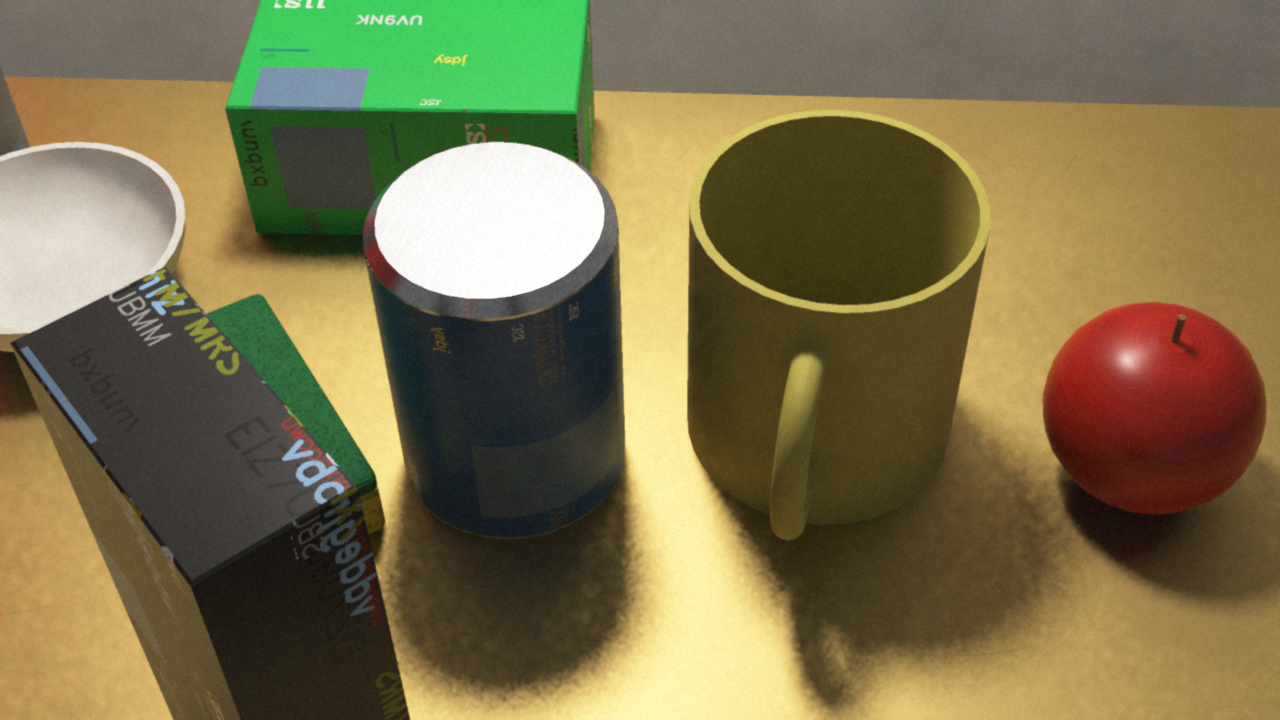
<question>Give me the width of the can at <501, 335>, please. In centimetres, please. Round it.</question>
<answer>7 cm</answer>
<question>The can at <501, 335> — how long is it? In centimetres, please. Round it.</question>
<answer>13 cm</answer>
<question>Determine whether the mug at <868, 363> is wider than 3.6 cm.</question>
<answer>yep</answer>
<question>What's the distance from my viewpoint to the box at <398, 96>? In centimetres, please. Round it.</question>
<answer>59 cm</answer>
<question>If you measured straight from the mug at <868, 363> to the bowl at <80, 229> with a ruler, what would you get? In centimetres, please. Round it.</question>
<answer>32 cm</answer>
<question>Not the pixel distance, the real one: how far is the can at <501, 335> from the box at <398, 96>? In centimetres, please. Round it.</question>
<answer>16 cm</answer>
